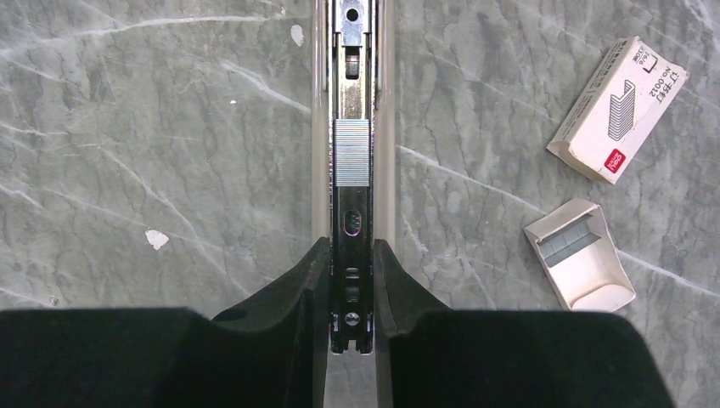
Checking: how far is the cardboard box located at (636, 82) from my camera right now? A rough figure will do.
It's 148 mm away.

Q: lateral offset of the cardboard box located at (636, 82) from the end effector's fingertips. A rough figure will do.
For the cardboard box located at (636, 82): 115 mm right.

